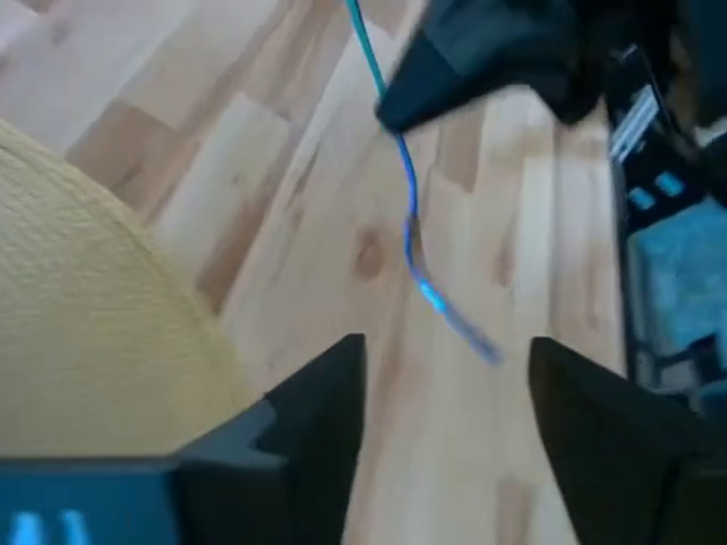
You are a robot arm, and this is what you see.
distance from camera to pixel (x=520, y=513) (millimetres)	285
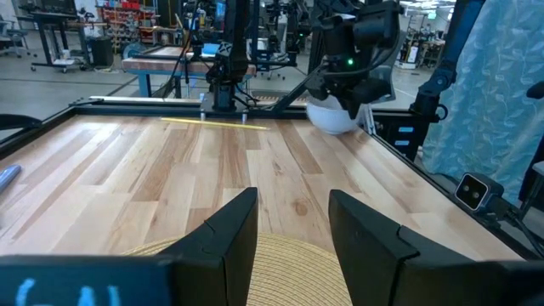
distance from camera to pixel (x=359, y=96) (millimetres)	513
